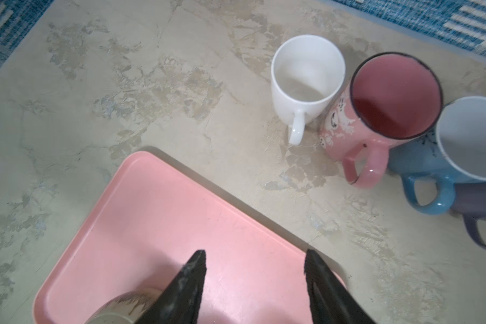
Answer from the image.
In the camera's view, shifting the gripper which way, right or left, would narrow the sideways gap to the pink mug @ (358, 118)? Right.
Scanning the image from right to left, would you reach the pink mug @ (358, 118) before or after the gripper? Before.
